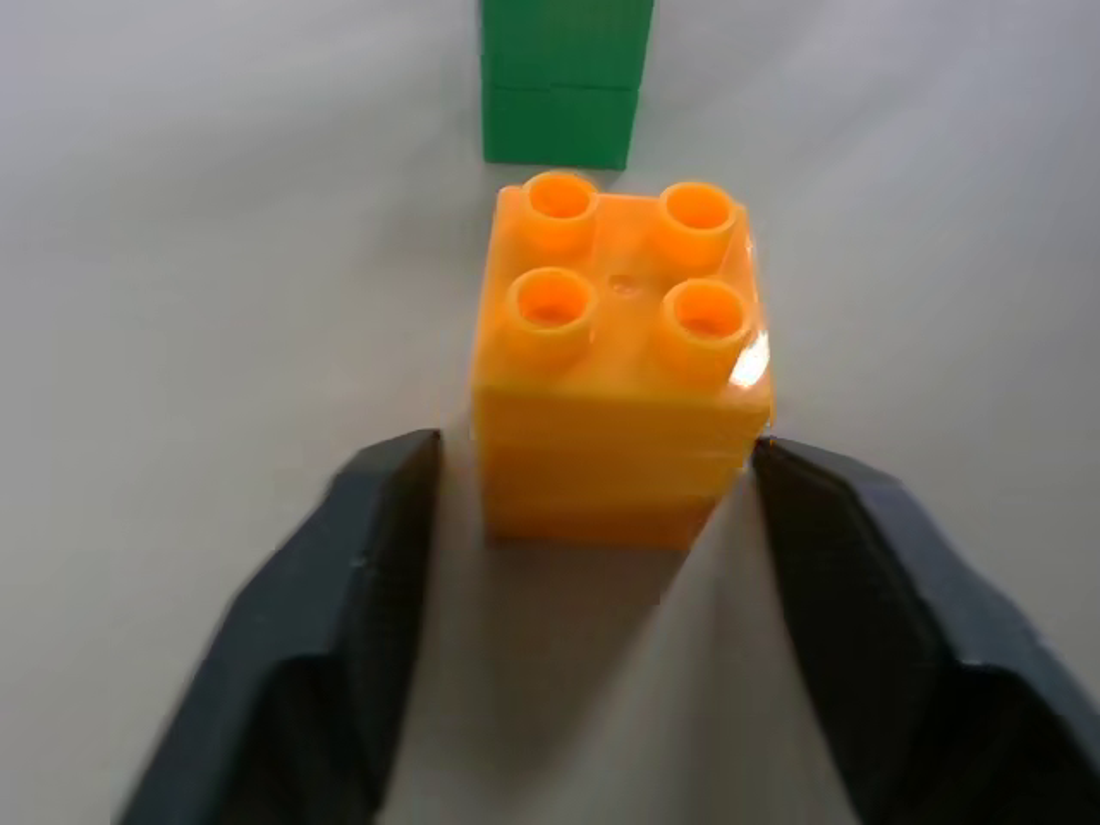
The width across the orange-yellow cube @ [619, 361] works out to 3 centimeters.
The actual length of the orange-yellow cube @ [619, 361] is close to 5 centimeters.
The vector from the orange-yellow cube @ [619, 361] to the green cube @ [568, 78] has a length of 8 centimeters.
